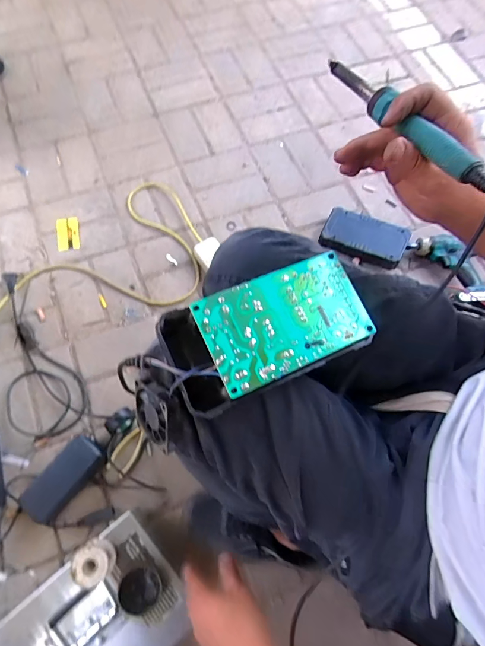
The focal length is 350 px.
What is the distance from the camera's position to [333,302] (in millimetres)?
328

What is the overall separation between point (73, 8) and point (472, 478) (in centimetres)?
162.2

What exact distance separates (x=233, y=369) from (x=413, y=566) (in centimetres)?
27.1

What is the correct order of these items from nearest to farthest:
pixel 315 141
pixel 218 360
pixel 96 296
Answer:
pixel 218 360 < pixel 96 296 < pixel 315 141

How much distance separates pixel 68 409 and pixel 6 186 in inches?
24.52

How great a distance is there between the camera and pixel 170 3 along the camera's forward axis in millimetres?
1170

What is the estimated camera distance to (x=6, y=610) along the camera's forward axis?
0.546 meters

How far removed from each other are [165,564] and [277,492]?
32.8 cm

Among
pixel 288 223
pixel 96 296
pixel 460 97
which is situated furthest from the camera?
pixel 460 97

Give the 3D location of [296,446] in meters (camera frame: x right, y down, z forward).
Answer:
(0.052, 0.125, 0.352)

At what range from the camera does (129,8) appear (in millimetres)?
1131

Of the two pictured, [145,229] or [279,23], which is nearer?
[145,229]

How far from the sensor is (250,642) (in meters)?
0.331

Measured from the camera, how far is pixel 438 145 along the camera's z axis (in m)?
0.294

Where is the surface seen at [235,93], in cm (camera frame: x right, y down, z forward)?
(-2.7, -66.2, 106.5)

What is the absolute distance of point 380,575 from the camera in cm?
35.7

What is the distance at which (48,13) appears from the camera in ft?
3.787

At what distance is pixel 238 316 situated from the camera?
0.996 ft

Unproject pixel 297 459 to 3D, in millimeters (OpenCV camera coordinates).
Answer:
(53, 137, 349)

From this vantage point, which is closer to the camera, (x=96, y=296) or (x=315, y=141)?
(x=96, y=296)

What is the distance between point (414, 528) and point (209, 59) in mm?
1282

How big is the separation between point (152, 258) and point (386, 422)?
65.5cm

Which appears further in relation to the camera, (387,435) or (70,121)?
(70,121)
